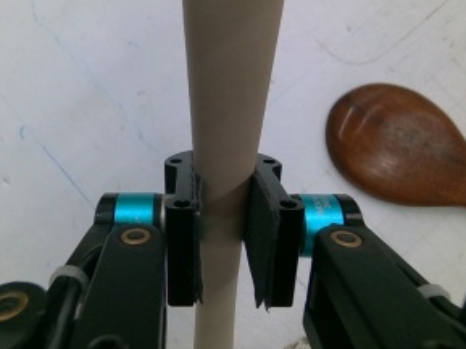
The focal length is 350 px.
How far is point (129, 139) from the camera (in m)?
0.230
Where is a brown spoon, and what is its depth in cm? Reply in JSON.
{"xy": [400, 152], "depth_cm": 21.4}
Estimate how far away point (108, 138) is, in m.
0.230
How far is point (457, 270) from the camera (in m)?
0.220
